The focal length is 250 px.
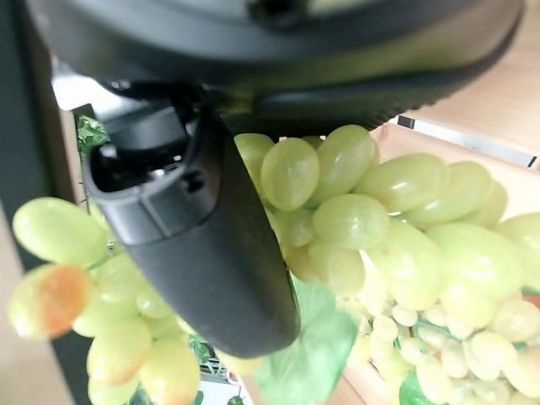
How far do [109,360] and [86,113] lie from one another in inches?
2.81

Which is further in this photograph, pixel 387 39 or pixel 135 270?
pixel 135 270

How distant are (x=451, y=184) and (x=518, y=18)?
0.04m

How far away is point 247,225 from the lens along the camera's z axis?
62 millimetres

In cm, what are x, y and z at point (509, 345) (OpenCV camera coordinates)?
(9.7, 5.6, 10.1)

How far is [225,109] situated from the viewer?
6.1 cm

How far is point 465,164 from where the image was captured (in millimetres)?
88

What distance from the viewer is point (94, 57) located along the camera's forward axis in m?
0.05

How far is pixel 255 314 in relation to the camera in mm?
69

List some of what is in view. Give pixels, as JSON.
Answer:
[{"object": "green grapes", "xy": [363, 219]}]

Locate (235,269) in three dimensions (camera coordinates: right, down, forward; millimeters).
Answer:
(-8, 14, 60)

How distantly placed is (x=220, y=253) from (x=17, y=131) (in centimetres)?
7.3

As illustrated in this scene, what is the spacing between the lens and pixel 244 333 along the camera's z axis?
0.235ft

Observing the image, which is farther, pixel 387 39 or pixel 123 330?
pixel 123 330

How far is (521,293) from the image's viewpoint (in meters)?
0.10

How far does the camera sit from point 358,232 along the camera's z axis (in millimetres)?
78

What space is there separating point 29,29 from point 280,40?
6.2cm
